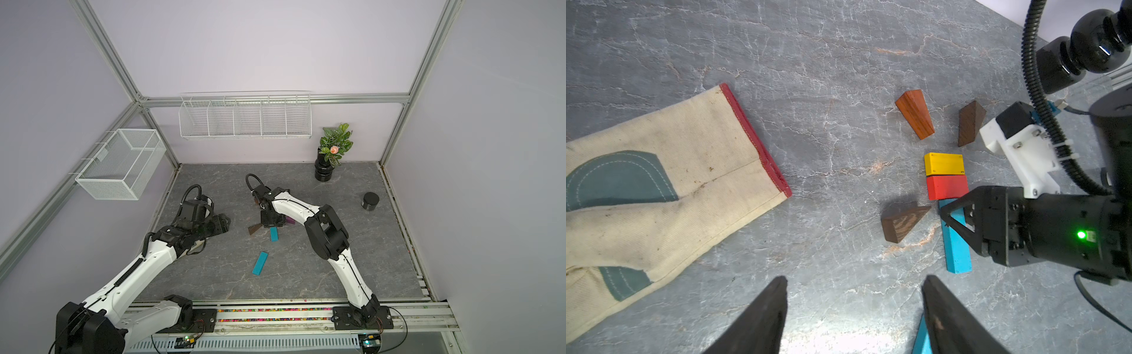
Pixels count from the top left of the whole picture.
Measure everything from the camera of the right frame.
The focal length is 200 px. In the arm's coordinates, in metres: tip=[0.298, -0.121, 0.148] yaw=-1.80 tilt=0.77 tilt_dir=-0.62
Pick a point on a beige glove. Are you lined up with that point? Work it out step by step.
Beige glove: at (658, 196)
Going straight down, the gripper lands at: (809, 251)
Gap right in the image ≈ -0.138 m
Gap up in the image ≈ 0.050 m
Image right, in the arm's axes = (cos(yaw), sin(yaw)) = (cos(-1.80), sin(-1.80)) = (-0.227, -0.974)
Image up, in the arm's axes = (-sin(yaw), cos(yaw)) = (0.974, -0.227)
Move = gap right · image right + gap up · image up = -0.138 · (-0.227, -0.974) + 0.050 · (0.974, -0.227) = (0.080, 0.123) m
Goal = tip + move = (0.298, -0.121) + (0.080, 0.123) = (0.378, 0.002) m
Distance to move = √(0.080² + 0.123²) = 0.147 m
Lined up (within 0.02 m)? 0.147 ≥ 0.02, so no
